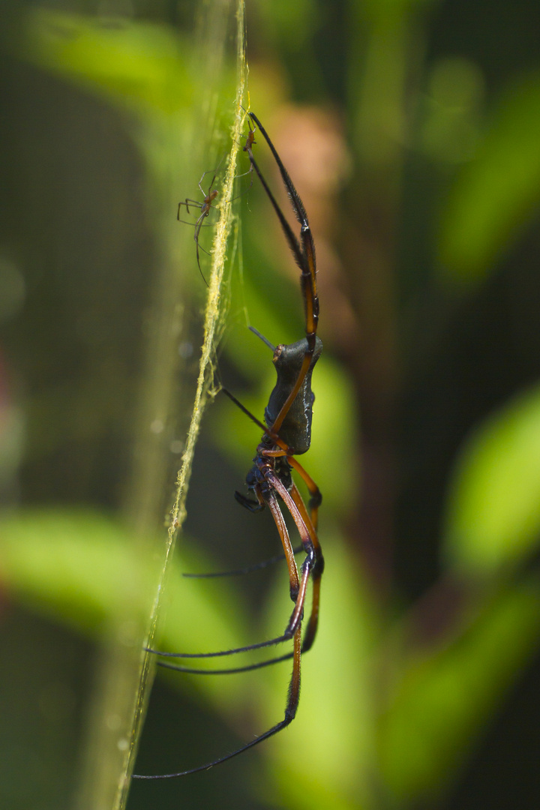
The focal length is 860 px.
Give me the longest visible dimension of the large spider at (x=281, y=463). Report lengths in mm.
130
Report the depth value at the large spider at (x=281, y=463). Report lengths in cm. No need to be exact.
19
